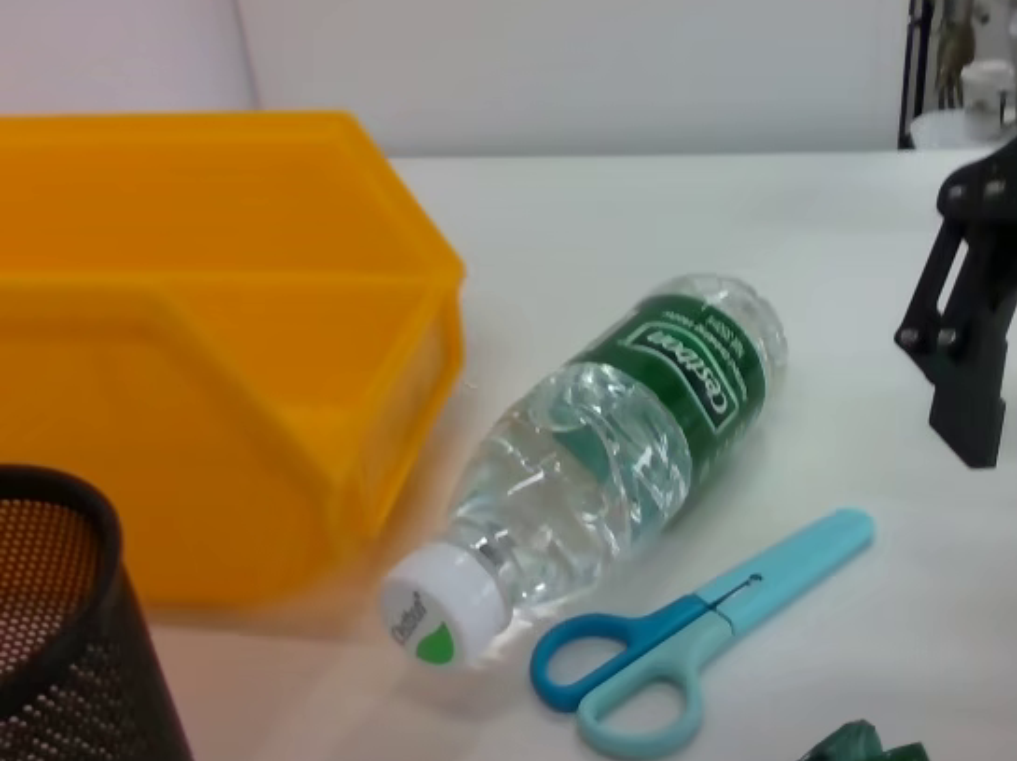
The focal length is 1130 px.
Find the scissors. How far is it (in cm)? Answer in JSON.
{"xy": [668, 642], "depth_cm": 32.2}
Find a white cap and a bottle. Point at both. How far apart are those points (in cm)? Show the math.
White cap: pixel (445, 608), depth: about 29.1 cm
Bottle: pixel (583, 470), depth: about 33.1 cm
Offset across the image: about 4.7 cm
Depth offset = 33.1 - 29.1 = 4.0 cm
Distance = sqrt(offset across the image^2 + depth offset^2) = sqrt(4.7^2 + 4.0^2) = 6.2 cm
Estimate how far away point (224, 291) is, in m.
0.431
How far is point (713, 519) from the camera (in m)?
0.380
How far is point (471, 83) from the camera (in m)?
0.712
